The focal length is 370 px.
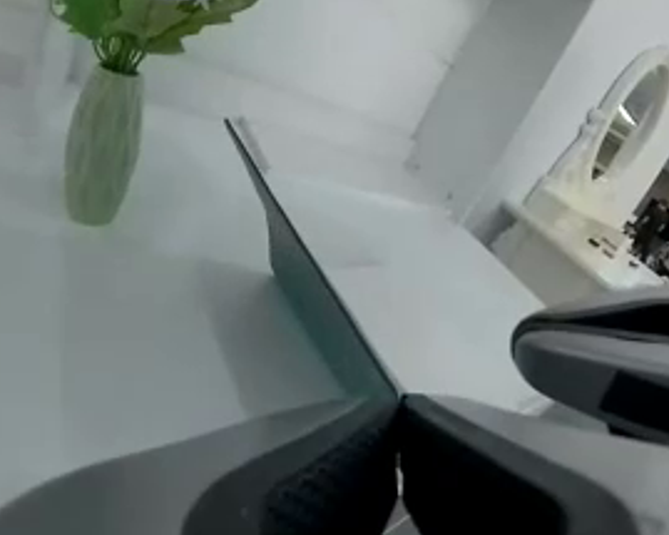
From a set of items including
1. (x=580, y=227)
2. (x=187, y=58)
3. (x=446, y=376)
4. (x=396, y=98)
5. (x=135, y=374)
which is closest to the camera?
(x=135, y=374)

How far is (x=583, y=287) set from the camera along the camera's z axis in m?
0.981

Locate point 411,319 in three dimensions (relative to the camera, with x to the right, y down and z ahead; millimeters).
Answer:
(80, 56, 391)

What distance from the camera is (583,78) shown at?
92.6cm

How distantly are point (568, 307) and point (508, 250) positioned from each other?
1.153m

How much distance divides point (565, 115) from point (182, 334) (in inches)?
49.68

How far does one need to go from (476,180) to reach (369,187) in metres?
0.232

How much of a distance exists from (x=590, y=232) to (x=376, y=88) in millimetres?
1093

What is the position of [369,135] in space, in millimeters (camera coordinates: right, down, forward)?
(71, -284, 775)

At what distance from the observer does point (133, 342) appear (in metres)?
0.240

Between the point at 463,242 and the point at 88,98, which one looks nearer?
the point at 88,98

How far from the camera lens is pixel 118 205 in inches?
11.92

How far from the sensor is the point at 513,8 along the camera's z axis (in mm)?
601

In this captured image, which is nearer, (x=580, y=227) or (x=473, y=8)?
(x=473, y=8)

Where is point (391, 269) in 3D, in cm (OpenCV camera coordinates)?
(6.9, 0.4, 45.9)

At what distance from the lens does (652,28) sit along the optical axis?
88.5cm

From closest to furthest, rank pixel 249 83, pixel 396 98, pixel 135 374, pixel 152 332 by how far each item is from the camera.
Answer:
1. pixel 135 374
2. pixel 152 332
3. pixel 249 83
4. pixel 396 98

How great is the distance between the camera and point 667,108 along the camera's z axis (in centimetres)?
120.0

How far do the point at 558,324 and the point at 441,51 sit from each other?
76.9 centimetres

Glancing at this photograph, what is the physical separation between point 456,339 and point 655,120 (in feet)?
5.583

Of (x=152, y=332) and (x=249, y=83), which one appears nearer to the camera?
(x=152, y=332)

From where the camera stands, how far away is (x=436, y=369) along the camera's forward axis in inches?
13.37

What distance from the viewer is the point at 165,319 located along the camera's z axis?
0.872 feet
